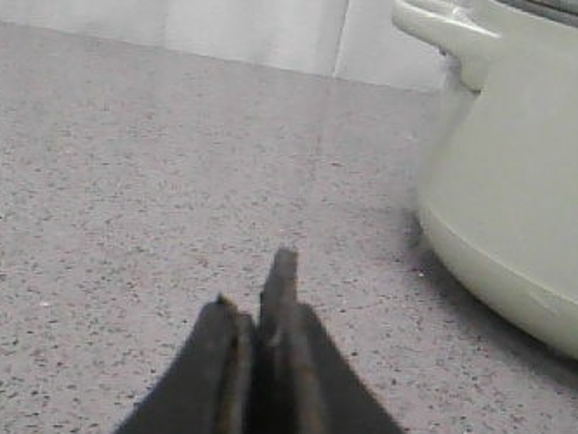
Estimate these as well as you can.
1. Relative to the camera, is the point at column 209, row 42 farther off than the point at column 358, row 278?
Yes
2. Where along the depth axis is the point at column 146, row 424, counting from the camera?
8.5 centimeters
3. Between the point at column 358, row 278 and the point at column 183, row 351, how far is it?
28.2 centimeters
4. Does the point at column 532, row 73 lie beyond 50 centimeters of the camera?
No
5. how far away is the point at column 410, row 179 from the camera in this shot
53.2 centimeters
